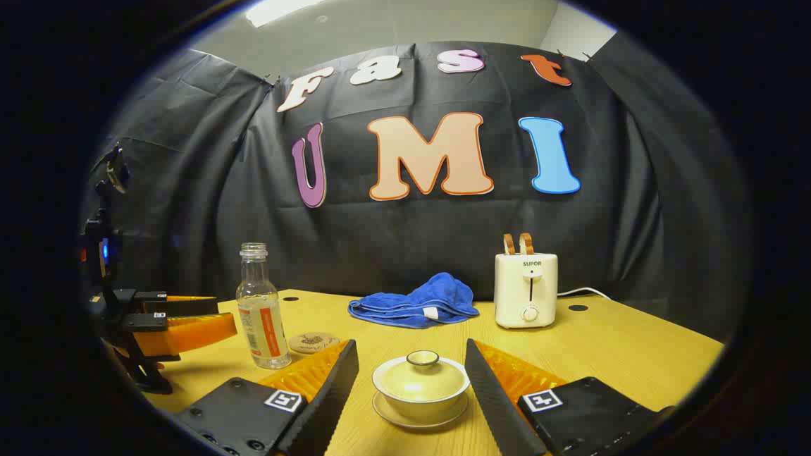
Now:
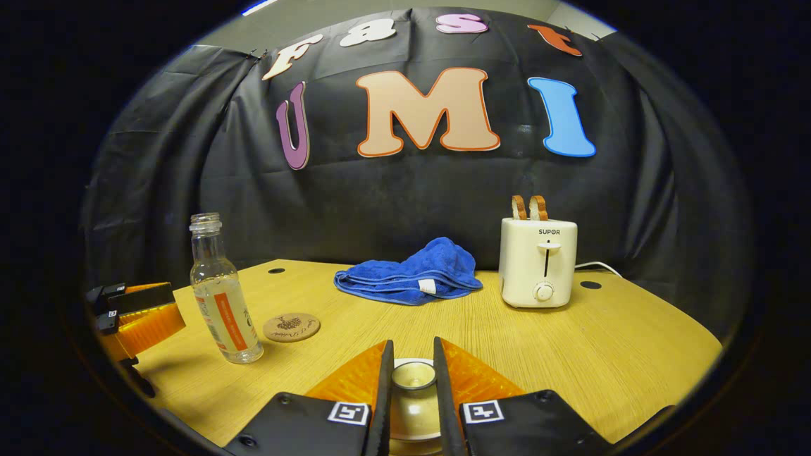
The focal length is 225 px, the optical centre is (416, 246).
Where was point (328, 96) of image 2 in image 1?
[342, 137]
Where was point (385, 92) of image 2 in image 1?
[393, 138]
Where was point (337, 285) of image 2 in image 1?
[351, 312]
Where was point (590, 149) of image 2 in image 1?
[575, 185]
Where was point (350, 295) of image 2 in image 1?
[363, 321]
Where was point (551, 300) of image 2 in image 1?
[537, 320]
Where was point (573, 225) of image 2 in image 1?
[554, 257]
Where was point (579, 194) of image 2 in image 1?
[564, 228]
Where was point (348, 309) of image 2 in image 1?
[362, 330]
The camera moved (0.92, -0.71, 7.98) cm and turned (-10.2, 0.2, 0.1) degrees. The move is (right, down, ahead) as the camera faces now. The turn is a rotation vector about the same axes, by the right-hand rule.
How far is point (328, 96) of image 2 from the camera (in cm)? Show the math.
Match in image 1: (342, 137)
Lens distortion: too large to triangulate
Estimated depth ≈ 53.8 cm
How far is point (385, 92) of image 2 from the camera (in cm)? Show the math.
Match in image 1: (393, 138)
Lens distortion: too large to triangulate
Estimated depth ≈ 51.4 cm
